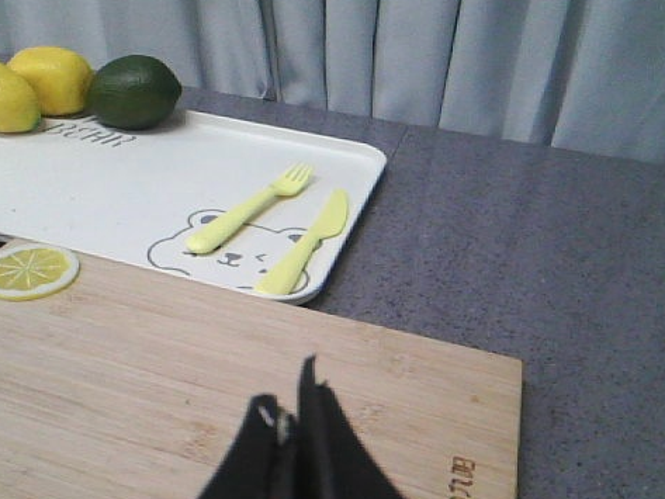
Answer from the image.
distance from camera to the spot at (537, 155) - 67.6 cm
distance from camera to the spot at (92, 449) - 31.1 cm
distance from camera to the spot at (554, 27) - 64.3 cm
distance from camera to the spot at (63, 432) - 31.7 cm
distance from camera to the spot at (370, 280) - 47.0 cm
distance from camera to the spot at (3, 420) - 31.9 cm
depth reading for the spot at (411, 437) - 33.3 cm
